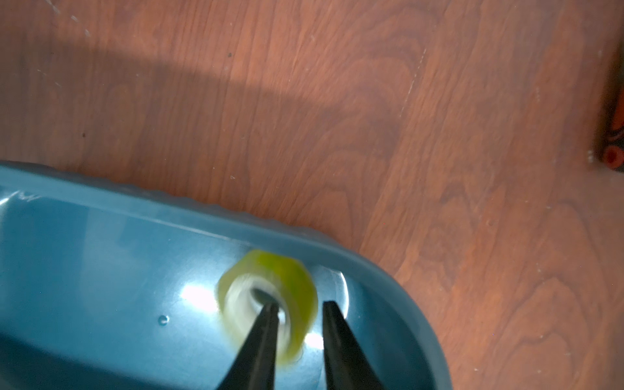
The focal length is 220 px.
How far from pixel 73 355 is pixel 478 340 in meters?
0.246

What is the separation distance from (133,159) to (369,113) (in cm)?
13.6

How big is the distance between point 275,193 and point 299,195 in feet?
0.045

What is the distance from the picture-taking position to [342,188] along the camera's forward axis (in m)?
0.126

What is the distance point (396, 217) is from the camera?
0.416 feet

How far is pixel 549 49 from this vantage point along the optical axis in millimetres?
117

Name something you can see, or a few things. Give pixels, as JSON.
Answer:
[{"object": "storage box", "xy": [201, 206]}]

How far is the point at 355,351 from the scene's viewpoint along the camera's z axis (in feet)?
0.231

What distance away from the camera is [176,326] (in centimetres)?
13.0

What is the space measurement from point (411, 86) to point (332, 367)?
0.129 meters

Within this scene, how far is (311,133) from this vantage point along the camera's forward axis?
124mm

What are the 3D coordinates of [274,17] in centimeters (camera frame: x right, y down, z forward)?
(-1.6, -8.9, 11.9)

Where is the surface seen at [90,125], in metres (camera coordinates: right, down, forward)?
(-0.122, -0.036, 0.124)

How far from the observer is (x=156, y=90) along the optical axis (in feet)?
0.402

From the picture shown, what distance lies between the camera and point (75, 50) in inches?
4.77
